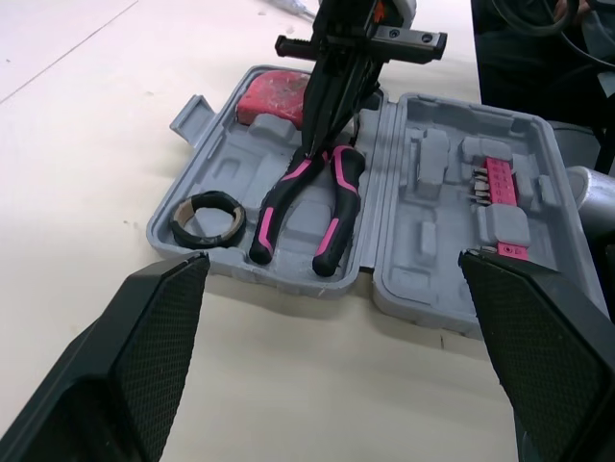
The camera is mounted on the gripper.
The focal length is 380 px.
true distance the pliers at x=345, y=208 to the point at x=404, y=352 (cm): 8
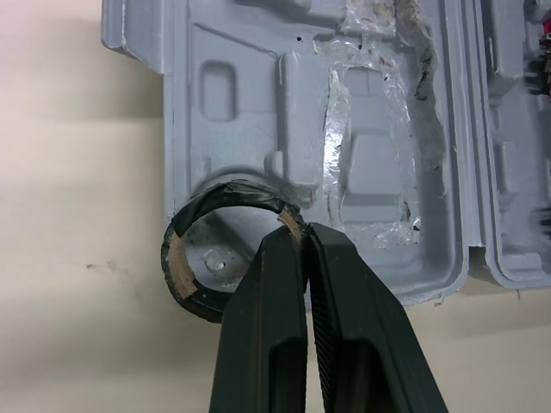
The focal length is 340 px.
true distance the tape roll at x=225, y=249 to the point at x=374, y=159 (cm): 7
